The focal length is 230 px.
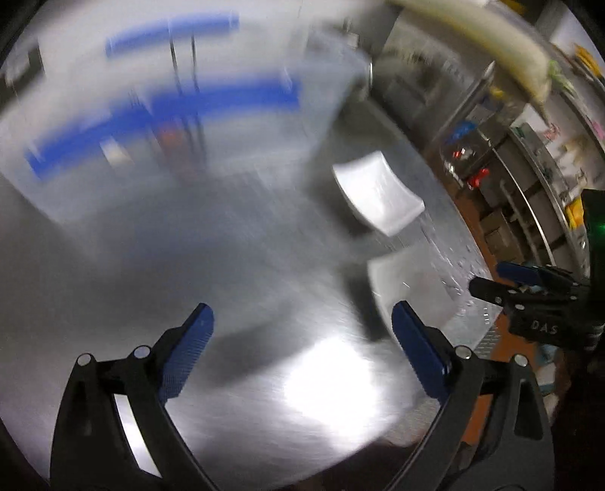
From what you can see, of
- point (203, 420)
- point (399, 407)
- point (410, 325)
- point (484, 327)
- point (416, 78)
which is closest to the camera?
point (410, 325)

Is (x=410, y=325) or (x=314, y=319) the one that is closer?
(x=410, y=325)

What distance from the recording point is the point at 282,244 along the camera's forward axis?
233 mm

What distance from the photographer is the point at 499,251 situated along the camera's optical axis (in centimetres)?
158.6

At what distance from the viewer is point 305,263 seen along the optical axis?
0.230 meters

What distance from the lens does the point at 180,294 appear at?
0.186 m

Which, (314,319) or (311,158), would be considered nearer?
(314,319)

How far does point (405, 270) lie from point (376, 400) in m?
0.140

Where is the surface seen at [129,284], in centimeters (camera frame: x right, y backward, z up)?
(-16.9, -17.4, -3.9)

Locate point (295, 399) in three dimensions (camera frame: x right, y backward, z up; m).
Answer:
(-0.008, -0.172, -0.138)

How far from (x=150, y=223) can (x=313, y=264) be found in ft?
0.589

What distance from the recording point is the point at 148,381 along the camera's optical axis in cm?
4.9

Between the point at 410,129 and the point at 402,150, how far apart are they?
97 mm

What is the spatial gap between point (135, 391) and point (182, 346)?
0.031 meters

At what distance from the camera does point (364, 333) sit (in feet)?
0.701

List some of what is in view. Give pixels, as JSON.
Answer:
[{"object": "bin", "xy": [151, 125]}]

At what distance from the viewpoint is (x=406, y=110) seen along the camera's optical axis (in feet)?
1.291

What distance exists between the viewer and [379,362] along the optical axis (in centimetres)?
20.4
